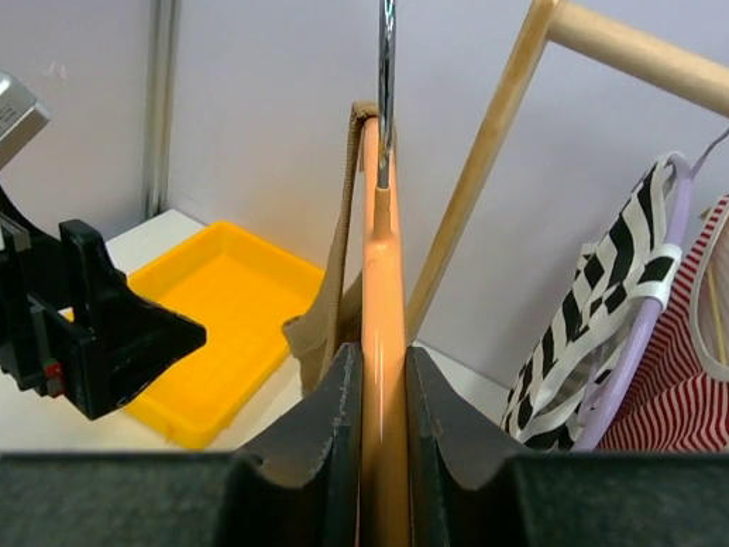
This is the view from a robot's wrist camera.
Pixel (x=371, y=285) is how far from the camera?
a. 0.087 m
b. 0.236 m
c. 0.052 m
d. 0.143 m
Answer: d
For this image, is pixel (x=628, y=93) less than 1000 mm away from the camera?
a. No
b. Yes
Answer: b
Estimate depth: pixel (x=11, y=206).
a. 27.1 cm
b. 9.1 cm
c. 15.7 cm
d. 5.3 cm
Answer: a
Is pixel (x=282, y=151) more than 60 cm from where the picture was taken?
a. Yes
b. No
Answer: a
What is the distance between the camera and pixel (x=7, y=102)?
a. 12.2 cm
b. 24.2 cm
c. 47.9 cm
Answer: b
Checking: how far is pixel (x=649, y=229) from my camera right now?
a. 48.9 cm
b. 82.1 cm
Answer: a
